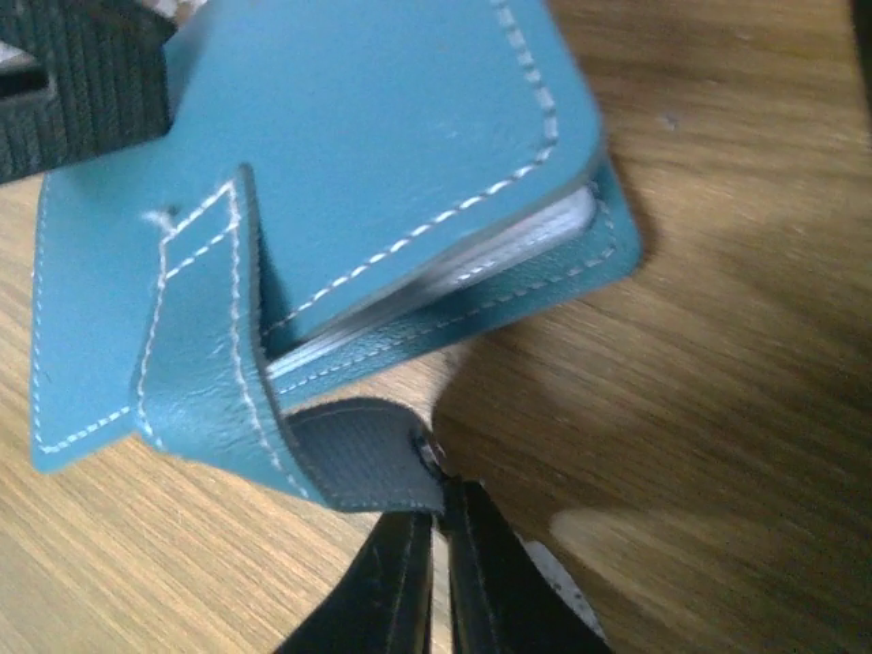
How far to the left or right of where the gripper is pointing is the card holder seen at (x=379, y=183)? Answer in a sentence. Answer: The lateral offset of the card holder seen at (x=379, y=183) from the gripper fingertips is 0.7 centimetres to the left.
Tell me the distance from the camera to the card holder seen at (x=379, y=183). Answer in a sentence. Answer: The card holder seen at (x=379, y=183) sits 5.8 centimetres from the camera.
